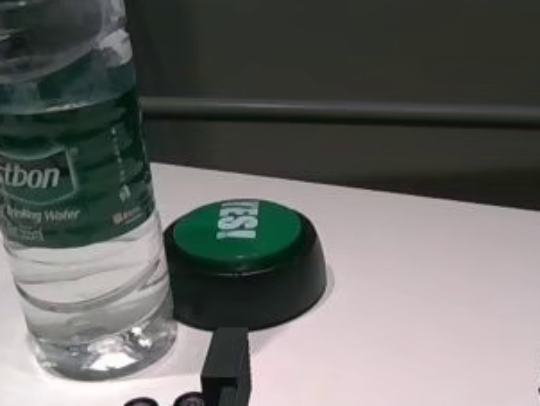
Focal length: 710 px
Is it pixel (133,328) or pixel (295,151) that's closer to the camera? From the camera's viewpoint, the closer of pixel (133,328) and pixel (295,151) is pixel (133,328).
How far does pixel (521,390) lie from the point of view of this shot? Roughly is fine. The camera's distance to pixel (521,390) comes out to 29 centimetres.
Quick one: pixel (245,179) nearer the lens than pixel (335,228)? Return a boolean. False
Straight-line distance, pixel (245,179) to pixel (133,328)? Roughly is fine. distance from pixel (245,179) to pixel (133,328) is roughly 22 centimetres
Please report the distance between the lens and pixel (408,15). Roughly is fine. Pixel (408,15) lies at roughly 89 centimetres from the camera.
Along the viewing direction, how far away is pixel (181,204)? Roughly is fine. The z-distance from the camera to pixel (181,204) is 48 centimetres.
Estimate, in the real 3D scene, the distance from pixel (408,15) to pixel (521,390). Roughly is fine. The vector from pixel (408,15) to pixel (521,390) has a length of 68 centimetres.
